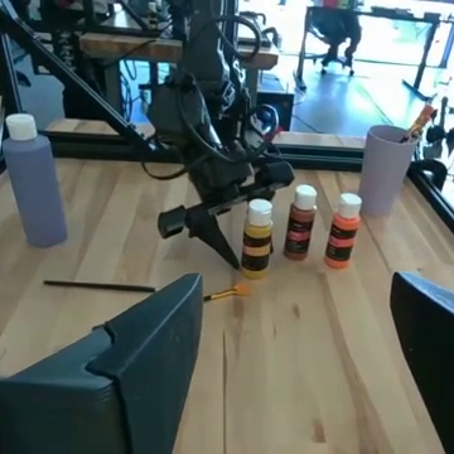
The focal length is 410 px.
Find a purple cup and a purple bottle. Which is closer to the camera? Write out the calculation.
Purple cup: at (389, 153), depth: about 60.6 cm
Purple bottle: at (27, 146), depth: about 45.4 cm
Comparison: 45.4 < 60.6
Closer: purple bottle
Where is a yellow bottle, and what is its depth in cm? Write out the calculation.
Location: (257, 238)
Opposite edges: (253, 278), (261, 199)
Size in pixels = sqrt((261 - 253)^2 + (278 - 199)^2) = 79 px
True size: about 10.0 cm
Distance = focal length * true size / size in pixels = 410 * 10.0 / 79 = 51.9 cm
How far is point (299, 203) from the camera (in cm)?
50.8
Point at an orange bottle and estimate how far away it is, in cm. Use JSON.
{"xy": [347, 218], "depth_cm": 50.6}
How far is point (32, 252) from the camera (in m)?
0.511
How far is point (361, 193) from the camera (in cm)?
66.6
